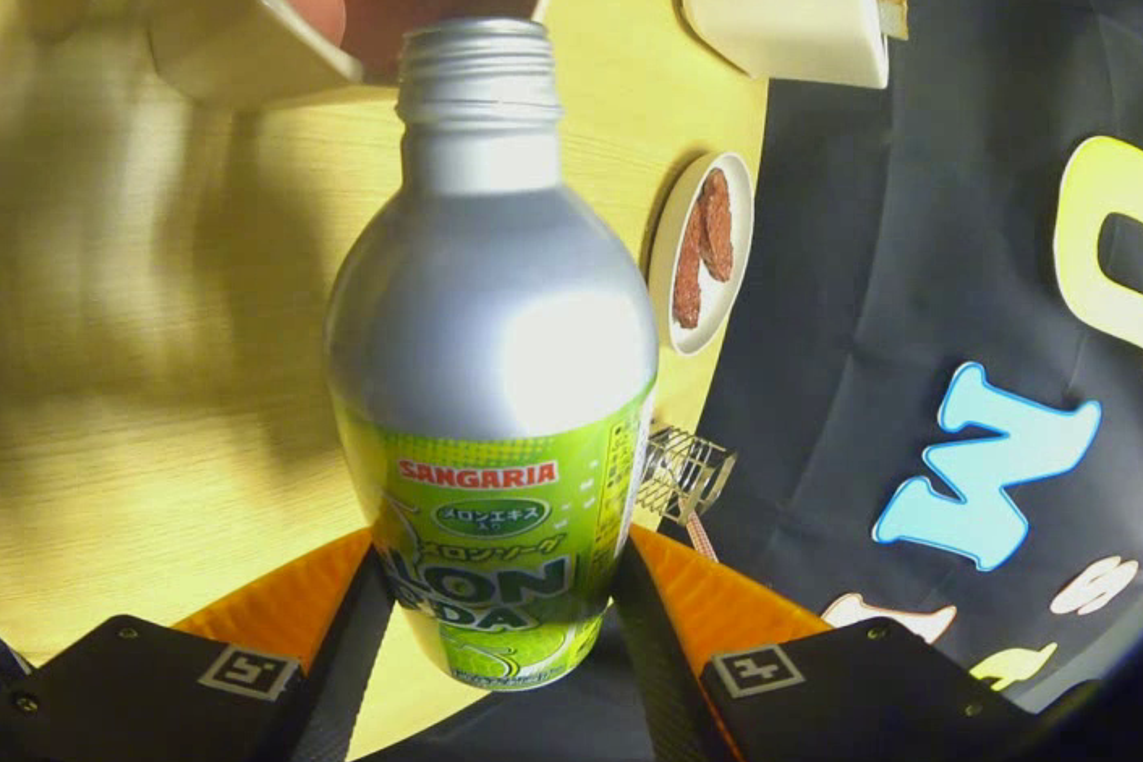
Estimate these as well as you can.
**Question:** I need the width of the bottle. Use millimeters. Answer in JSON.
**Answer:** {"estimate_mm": 57}

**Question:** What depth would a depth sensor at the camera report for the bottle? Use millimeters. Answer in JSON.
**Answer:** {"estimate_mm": 77}

